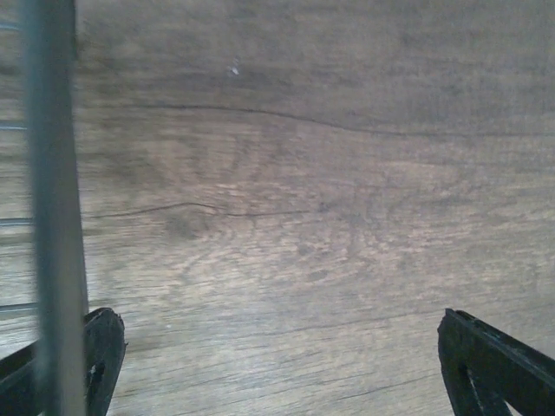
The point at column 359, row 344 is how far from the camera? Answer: 18.5cm
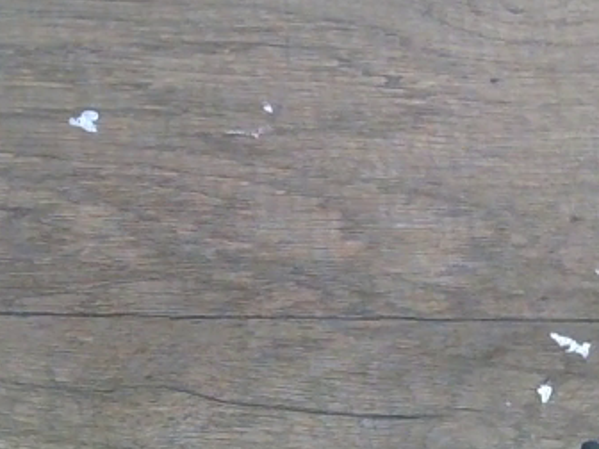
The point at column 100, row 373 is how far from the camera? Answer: 21.7cm
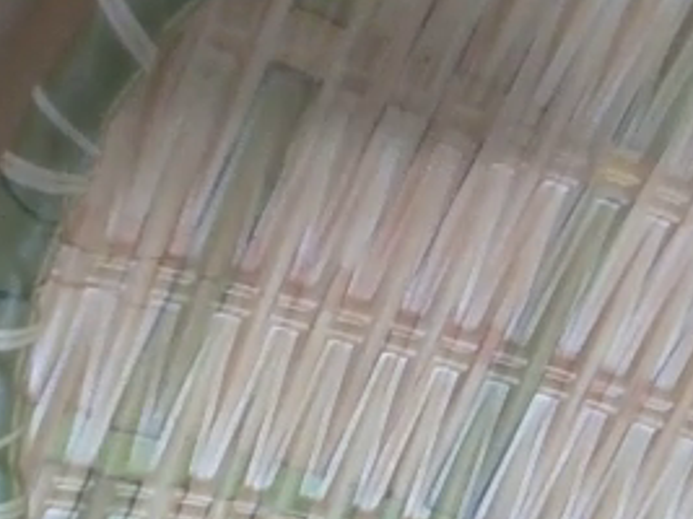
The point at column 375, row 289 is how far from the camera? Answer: 12.6cm
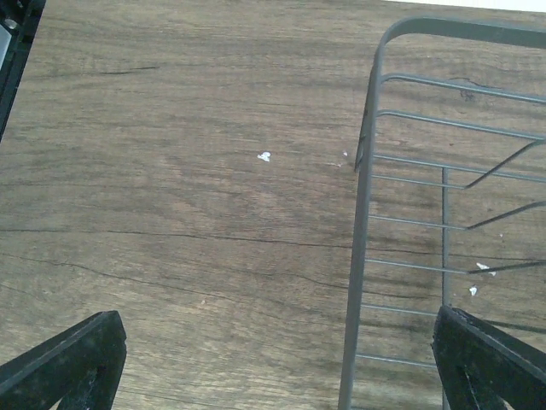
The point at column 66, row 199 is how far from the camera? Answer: 25.3cm
